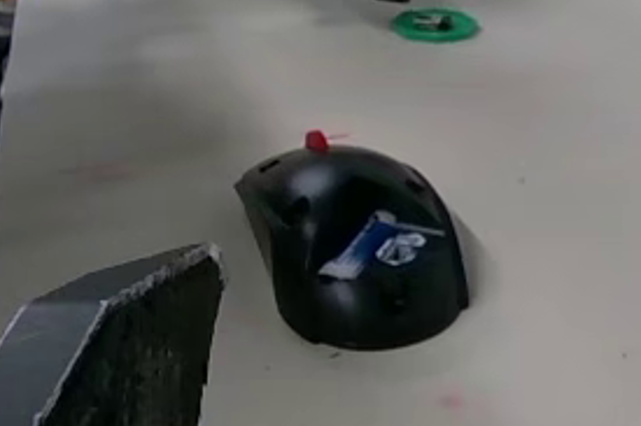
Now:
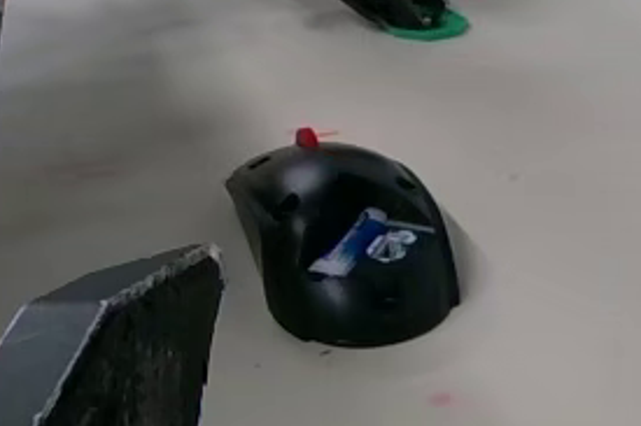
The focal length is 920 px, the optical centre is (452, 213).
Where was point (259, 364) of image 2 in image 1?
[269, 366]
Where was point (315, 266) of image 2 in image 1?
[325, 269]
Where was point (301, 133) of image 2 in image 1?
[311, 136]
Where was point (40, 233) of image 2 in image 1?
[52, 236]
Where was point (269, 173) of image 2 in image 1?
[279, 176]
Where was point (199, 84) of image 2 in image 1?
[209, 87]
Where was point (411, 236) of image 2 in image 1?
[420, 239]
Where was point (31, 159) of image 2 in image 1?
[43, 162]
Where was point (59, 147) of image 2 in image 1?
[70, 150]
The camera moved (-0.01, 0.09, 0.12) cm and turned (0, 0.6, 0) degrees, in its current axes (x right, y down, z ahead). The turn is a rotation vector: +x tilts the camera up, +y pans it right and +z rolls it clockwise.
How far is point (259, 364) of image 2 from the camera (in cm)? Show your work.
In image 1: (269, 366)
Lens distortion: small
With the camera's turn undone = (269, 366) rotated by (0, -0.6, 0) degrees = (259, 366)
Shift in y = 366 − 364 = 2 px, too small to triangulate
Depth by eye ≈ 25.8 cm
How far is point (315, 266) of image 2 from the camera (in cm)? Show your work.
In image 1: (325, 269)
Lens distortion: small
With the camera's turn undone = (325, 269) rotated by (0, -0.6, 0) degrees = (315, 269)
Shift in y = 269 − 266 = 3 px, too small to triangulate
Depth by eye ≈ 26.9 cm
